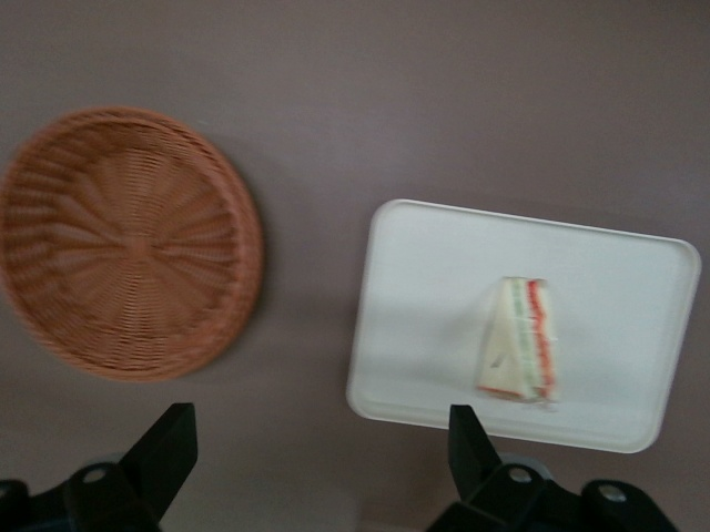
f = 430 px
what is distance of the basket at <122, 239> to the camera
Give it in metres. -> 0.495 m.
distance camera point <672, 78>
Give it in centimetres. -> 47.0 cm.
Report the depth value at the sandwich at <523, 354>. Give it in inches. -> 17.5 in.
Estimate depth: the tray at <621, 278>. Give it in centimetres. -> 50.0 cm.
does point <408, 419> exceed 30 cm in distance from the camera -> Yes.
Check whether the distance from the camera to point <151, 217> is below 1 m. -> Yes.
